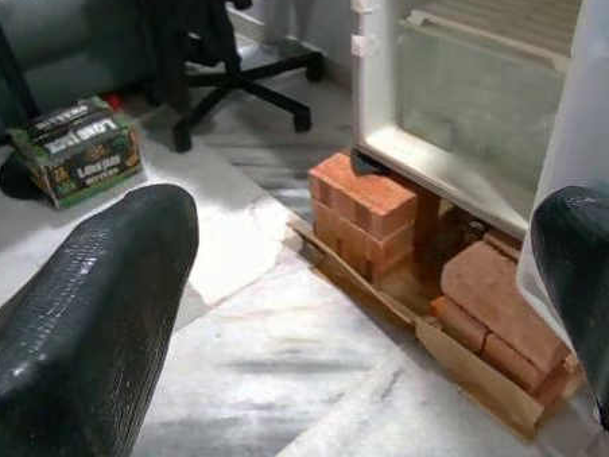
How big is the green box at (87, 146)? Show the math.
Physical size ≈ 23.5 cm
Opposite edges: (31, 172), (131, 126)
Apparent size = √((131 − 31)² + (172 − 126)²) = 110 px
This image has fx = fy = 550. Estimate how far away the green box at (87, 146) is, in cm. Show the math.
Distance from the camera = focal length × physical size / apparent size = 550 × 23.5 / 110 = 117.5 cm
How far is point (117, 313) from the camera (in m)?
0.067
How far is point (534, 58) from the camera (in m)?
0.772
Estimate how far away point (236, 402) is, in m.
0.877
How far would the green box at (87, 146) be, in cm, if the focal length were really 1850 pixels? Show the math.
Distance from the camera = focal length × physical size / apparent size = 1850 × 23.5 / 110 = 395.2 cm
